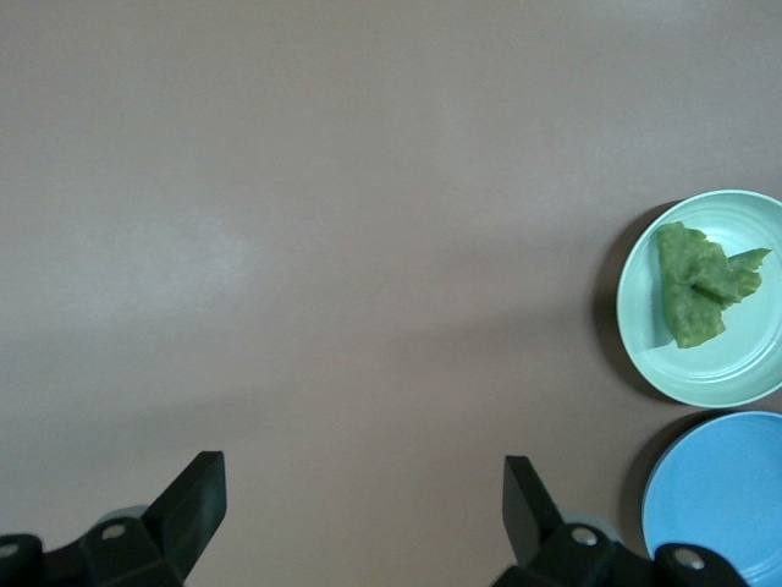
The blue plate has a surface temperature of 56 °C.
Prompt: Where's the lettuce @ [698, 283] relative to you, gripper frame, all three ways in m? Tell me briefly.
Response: 0.283 meters to the right, 0.053 meters up and 0.265 meters forward in the hand's frame.

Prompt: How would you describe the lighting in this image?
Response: The lighting is soft and rather dim, with faint reflections on the surface.

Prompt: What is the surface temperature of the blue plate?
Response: 56 °C

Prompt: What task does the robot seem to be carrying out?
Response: It seems to be a pick-and-place task with a piece of leafy food and plates.

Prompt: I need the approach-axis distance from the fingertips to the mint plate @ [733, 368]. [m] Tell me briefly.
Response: The mint plate @ [733, 368]: 0.282 meters.

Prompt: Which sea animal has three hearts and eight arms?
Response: The octopus has three hearts and eight arms.

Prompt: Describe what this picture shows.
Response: Two black gripper fingers reach in from the bottom edge over a plain greyish-beige surface, with a mint green plate holding a green leaf and a blue plate at the right.

